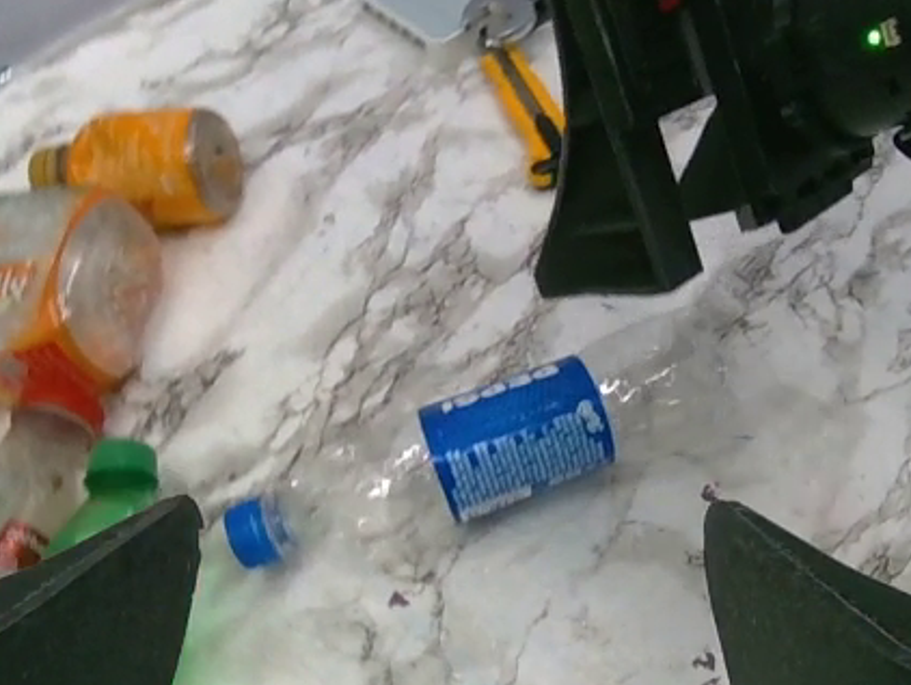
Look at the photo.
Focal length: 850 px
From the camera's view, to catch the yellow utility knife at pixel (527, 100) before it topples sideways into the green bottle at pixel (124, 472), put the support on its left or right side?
Left.
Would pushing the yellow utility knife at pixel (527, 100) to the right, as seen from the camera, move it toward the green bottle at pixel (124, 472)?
No.
